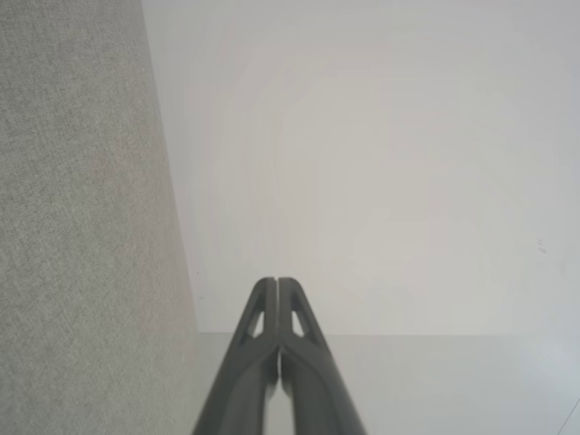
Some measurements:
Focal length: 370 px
How far back from the lens is point (115, 331) in centimetres?
Answer:
26.6
Work out how far point (100, 63) is from the camera's viewpoint. [centimetres]
Answer:
27.3
If I'm looking through this camera, how far away is point (55, 294) in centimetres?
Answer:
19.9
Estimate depth: point (107, 295). [centimetres]
Answer:
25.8
What's the straight distance from point (76, 130) over to point (143, 360) in centimetres?
Answer:
20.0
